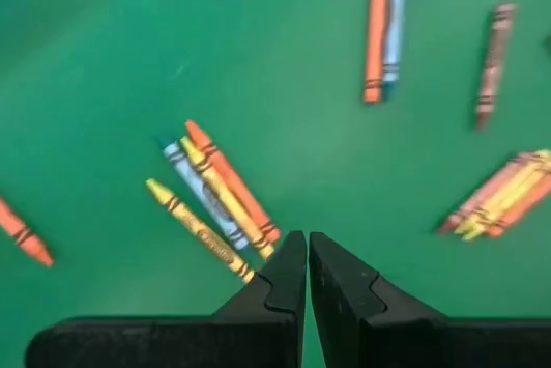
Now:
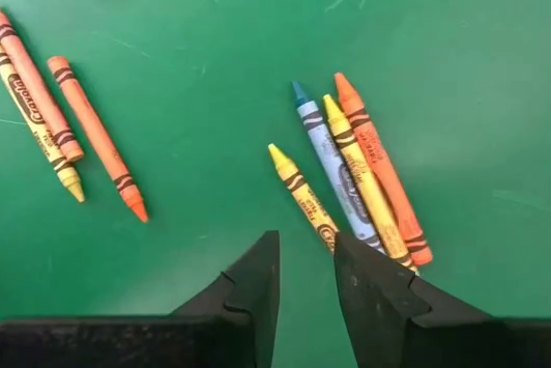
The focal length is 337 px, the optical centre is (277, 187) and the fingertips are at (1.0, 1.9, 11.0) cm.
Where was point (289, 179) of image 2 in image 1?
[168, 202]
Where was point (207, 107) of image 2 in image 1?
[90, 160]
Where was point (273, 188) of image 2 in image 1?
[157, 212]
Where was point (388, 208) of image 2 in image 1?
[242, 208]
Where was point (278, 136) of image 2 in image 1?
[152, 173]
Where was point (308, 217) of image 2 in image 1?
[187, 227]
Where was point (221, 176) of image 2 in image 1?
[112, 213]
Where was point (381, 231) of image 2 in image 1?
[241, 225]
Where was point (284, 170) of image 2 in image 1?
[163, 197]
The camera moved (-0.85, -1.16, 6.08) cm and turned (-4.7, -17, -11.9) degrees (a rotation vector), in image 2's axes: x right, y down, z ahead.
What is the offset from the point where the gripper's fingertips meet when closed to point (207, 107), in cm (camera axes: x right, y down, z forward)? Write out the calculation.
In image 1: (90, 160)
Lens distortion: small
With the camera's turn undone = (90, 160) rotated by (4.7, 17, 11.9) degrees = (214, 111)
Parallax in x = 214 - 207 = 7 px, too small to triangulate
Depth ≈ 16.2 cm
Right of the camera = (x - centre x) · depth / focal length = (207 - 277) · 16.2 / 337 = -3.4 cm
Down from the camera = (y - centre y) · depth / focal length = (107 - 187) · 16.2 / 337 = -3.8 cm
From the fingertips = (right, down, depth) - fingertips = (-3.4, -3.8, 16.2) - (1.0, 1.9, 11.0) = (-4.4, -5.7, 5.2) cm
If I closed now, would that point be between the fingertips? no
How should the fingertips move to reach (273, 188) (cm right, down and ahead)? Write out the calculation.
In image 1: (157, 212)
Lens distortion: small
With the camera's turn undone = (157, 212) rotated by (4.7, 17, 11.9) degrees = (262, 170)
Parallax in y = 170 - 188 = -18 px
Pixels from centre = 170 - 187 = -17 px
Depth = (focal length · move down - pixels from centre · move ahead) / parallax = (337 · (-1.16) - (-17) · 6.08) / (-18) = (-390.92 - (-103.36)) / (-18) = -287.56 / (-18) = 16.0 cm
Right of the camera = (x - centre x) · depth / focal length = (273 - 277) · 16.0 / 337 = -0.2 cm
Down from the camera = (y - centre y) · depth / focal length = (188 - 187) · 16.0 / 337 = 0.0 cm
From the fingertips = (right, down, depth) - fingertips = (-0.2, 0.0, 16.0) - (1.0, 1.9, 11.0) = (-1.2, -1.9, 5.0) cm
If I closed now, would that point be between the fingertips? no
